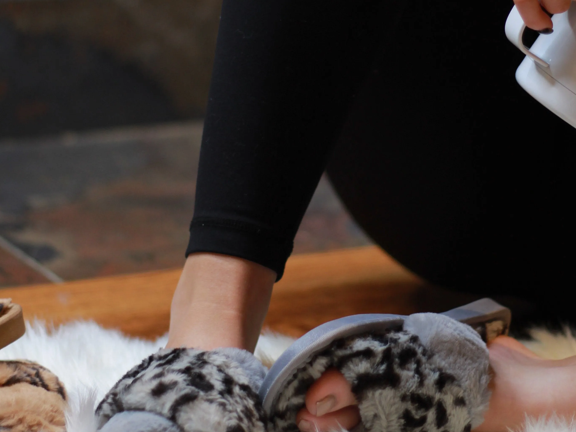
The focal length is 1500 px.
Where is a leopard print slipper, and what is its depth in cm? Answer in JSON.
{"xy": [393, 376], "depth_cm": 102.9}
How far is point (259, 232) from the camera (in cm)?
107.4
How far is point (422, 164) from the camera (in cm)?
130.7
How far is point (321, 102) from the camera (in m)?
1.09
